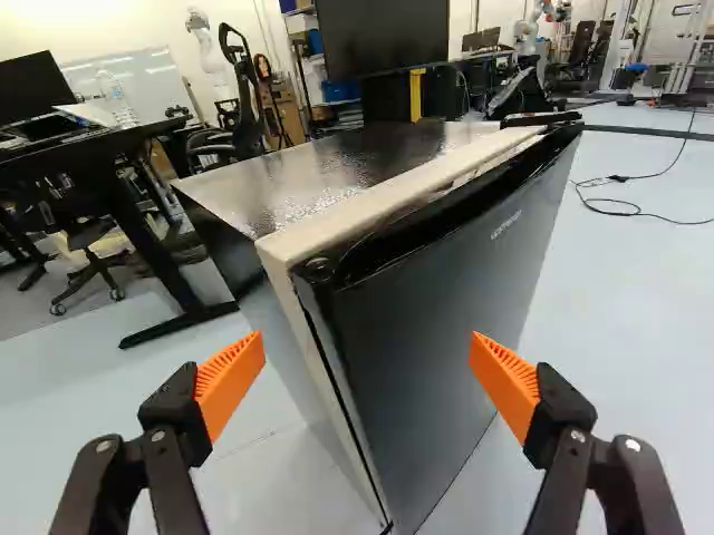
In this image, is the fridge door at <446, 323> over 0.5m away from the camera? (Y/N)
N
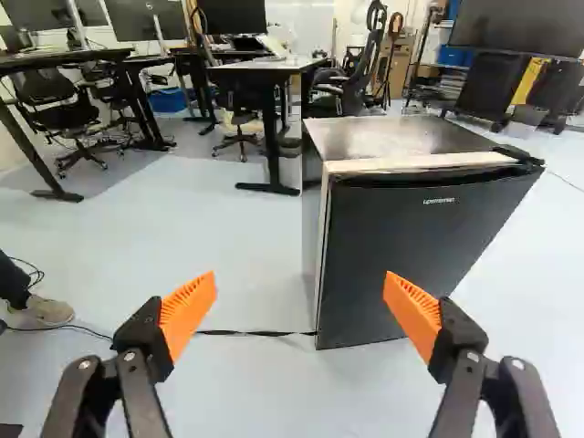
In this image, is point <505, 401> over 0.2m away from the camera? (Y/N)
N
